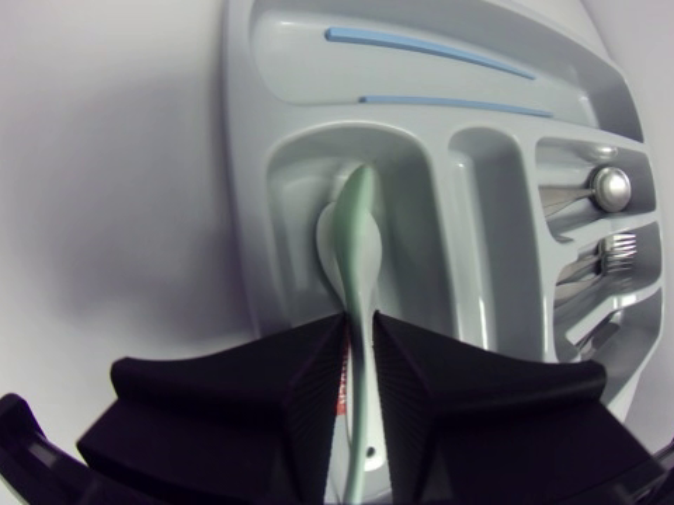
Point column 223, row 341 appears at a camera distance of 12.0 cm.
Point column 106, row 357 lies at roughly 10.2 cm from the camera.
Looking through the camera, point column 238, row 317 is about 12.3 cm away.
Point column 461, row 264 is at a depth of 11.1 cm.
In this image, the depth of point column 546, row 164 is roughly 18.8 cm.
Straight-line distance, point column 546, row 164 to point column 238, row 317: 22.0 cm.
